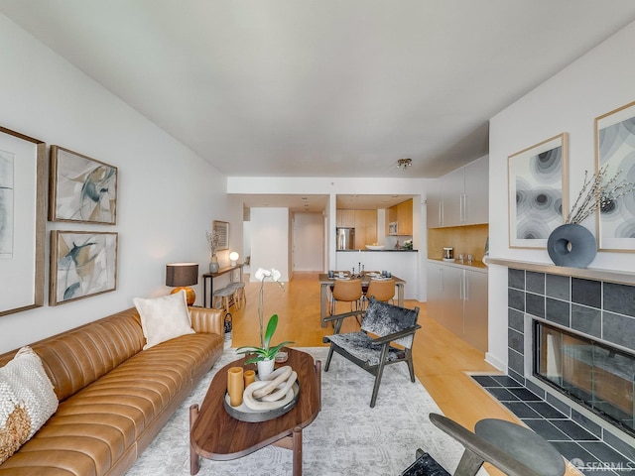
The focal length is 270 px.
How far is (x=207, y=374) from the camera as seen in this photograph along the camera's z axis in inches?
104

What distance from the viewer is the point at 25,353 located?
4.71ft

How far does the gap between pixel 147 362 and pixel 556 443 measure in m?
2.92

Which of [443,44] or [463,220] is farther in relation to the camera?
[463,220]

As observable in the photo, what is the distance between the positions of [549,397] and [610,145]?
1.96 meters

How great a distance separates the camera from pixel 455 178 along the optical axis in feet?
14.0

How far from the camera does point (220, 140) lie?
11.4 feet

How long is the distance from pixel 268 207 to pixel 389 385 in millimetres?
6587

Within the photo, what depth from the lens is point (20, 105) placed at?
1661 millimetres

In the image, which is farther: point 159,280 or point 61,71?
point 159,280

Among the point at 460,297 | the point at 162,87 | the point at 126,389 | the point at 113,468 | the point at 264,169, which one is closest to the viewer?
the point at 113,468

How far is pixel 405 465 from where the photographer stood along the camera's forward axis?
160 centimetres

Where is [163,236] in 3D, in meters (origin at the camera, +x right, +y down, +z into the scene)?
(-1.85, -0.02, 3.20)

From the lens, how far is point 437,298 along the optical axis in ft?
14.6

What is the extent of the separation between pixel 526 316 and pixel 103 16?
379 centimetres

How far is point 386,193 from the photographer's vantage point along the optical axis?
5.54 meters

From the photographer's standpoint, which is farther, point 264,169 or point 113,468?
point 264,169

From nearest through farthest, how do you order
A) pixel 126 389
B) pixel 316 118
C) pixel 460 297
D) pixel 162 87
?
pixel 126 389, pixel 162 87, pixel 316 118, pixel 460 297

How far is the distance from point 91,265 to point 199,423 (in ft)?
5.38

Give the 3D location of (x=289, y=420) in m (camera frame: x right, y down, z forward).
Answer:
(-0.15, 0.96, 1.40)

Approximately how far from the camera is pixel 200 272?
431cm

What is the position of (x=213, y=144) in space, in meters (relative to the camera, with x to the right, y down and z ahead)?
(-1.42, -1.28, 3.64)

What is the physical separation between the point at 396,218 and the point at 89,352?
680 centimetres
